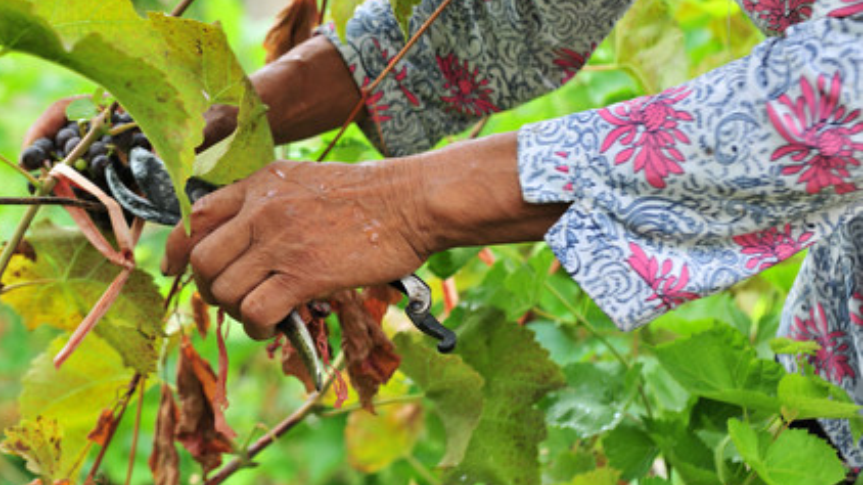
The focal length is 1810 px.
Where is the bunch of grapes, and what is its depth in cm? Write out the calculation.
Position in the image: (95, 154)
Endpoints: (21, 156), (148, 142)
Size in the image = sqrt((148 - 21)^2 + (156 - 142)^2) = 128 px
Real size: about 6.5 cm
Distance from the camera = focal length * real size / size in the image = 1810 * 6.5 / 128 = 91.9 cm
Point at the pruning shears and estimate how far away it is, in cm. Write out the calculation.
Position in the image: (293, 324)
Endpoints: (109, 168), (452, 348)
Size in the image = sqrt((452 - 109)^2 + (348 - 168)^2) = 387 px
Real size: about 19.4 cm
Distance from the camera = focal length * real size / size in the image = 1810 * 19.4 / 387 = 90.7 cm
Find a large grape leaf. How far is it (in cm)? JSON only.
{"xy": [58, 5], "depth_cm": 79.3}
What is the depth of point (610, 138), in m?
0.902
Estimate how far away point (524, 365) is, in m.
1.085
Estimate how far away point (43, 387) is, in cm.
104.4
